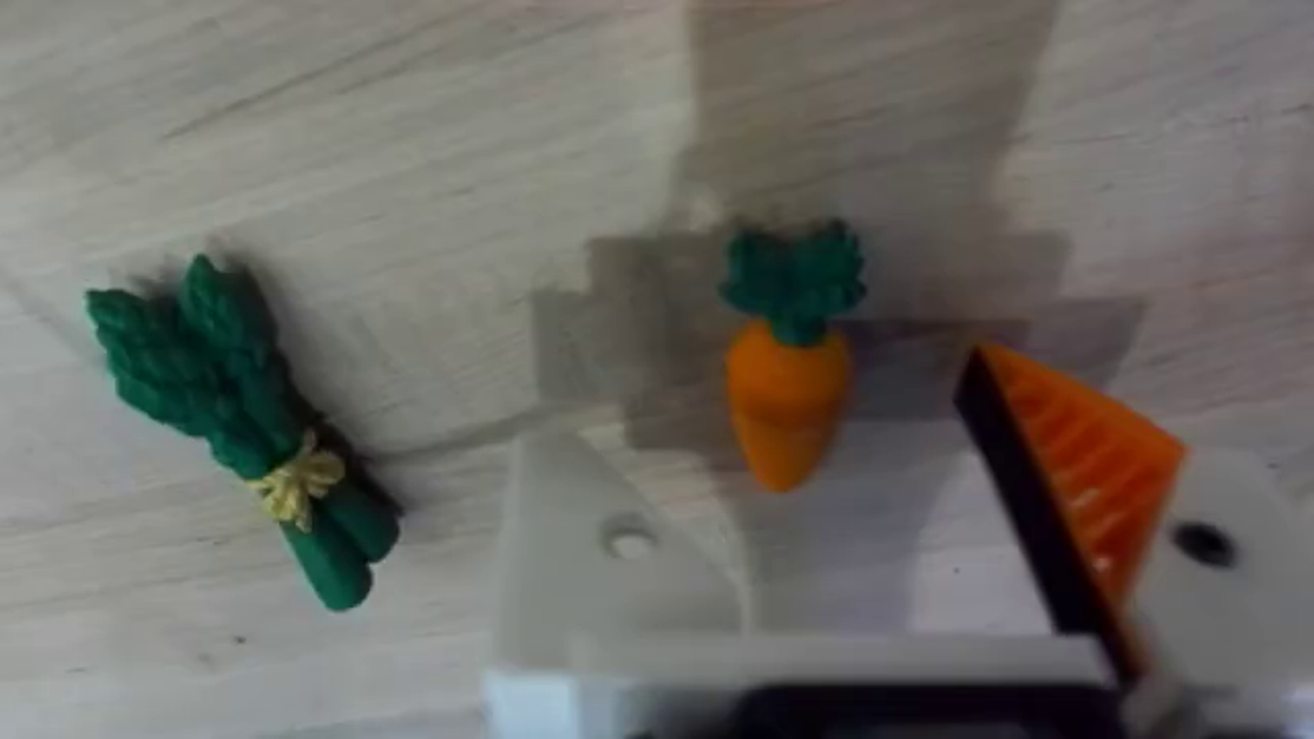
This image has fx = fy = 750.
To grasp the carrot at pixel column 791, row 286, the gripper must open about 27 mm.
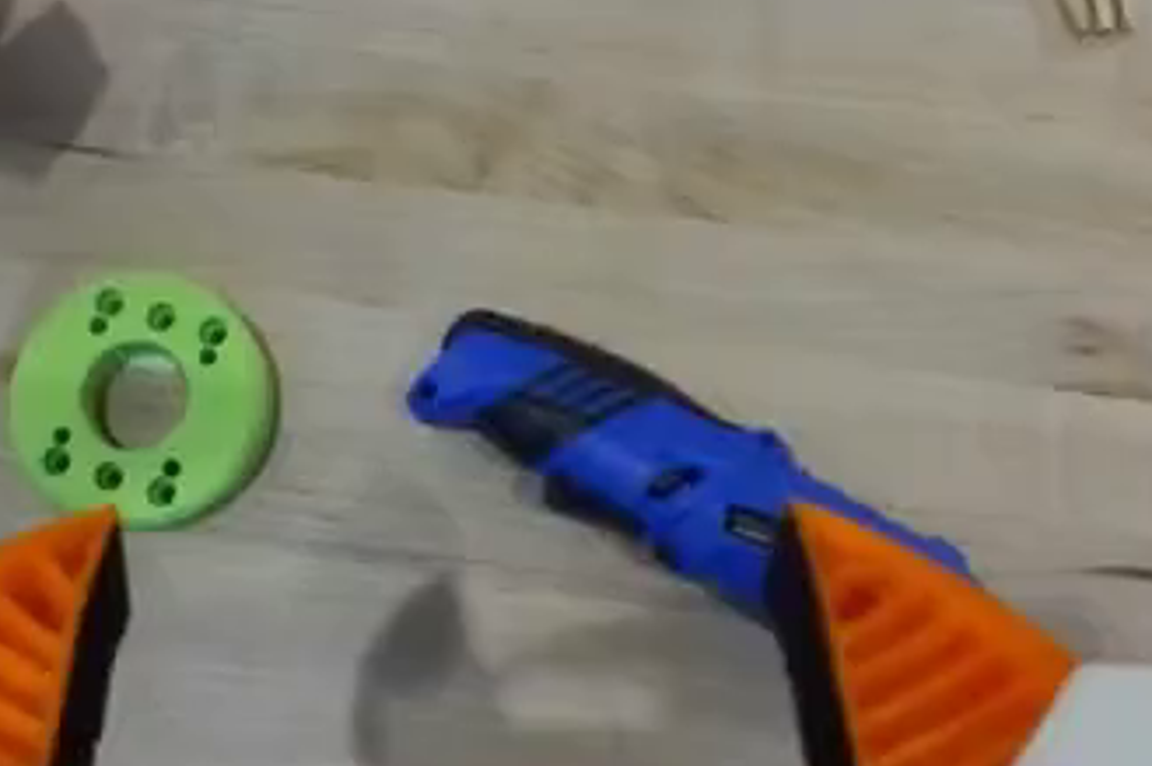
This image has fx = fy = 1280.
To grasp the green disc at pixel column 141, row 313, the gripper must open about 91 mm.
